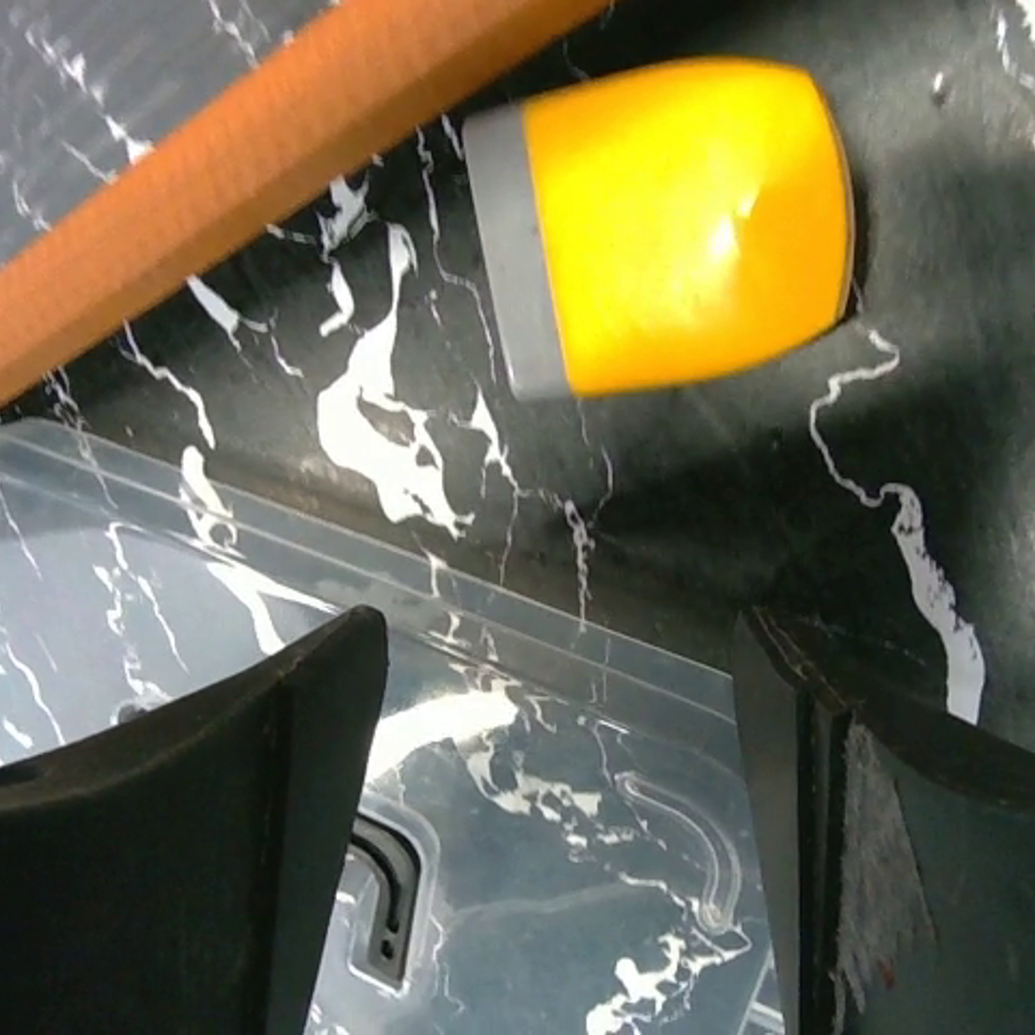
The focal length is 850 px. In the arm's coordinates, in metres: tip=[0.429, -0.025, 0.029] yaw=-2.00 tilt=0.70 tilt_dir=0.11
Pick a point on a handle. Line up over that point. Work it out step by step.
Handle: at (376, 65)
Spot straight below the gripper: (591, 592)
Gap right in the image ≈ -0.025 m
Gap up in the image ≈ 0.088 m
Image right, in the arm's axes = (cos(yaw), sin(yaw)) = (cos(-2.00), sin(-2.00)) = (-0.416, -0.909)
Image up, in the arm's axes = (-sin(yaw), cos(yaw)) = (0.909, -0.416)
Move = gap right * image right + gap up * image up = -0.025 * (-0.416, -0.909) + 0.088 * (0.909, -0.416) = (0.090, -0.014) m
Target = tip + move = (0.429, -0.025) + (0.090, -0.014) = (0.519, -0.039) m
Length of the move = sqrt(0.090^2 + (-0.014)^2) = 0.091 m
Lined up to begin with (within 0.02 m)? 0.091 >= 0.02, so no
